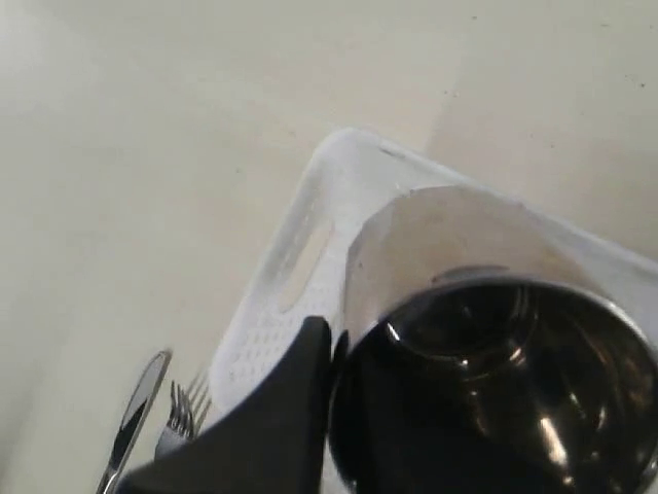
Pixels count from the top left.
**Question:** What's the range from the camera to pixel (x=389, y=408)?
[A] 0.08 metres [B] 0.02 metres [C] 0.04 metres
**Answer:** A

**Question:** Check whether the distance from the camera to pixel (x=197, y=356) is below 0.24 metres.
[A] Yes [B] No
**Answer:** B

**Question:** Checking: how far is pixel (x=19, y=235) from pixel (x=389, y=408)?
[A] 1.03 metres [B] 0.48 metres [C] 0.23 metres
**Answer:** B

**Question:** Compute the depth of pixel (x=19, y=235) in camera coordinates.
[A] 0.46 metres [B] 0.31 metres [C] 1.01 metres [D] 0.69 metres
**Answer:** A

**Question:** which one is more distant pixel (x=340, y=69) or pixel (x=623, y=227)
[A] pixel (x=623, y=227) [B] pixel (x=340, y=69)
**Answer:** B

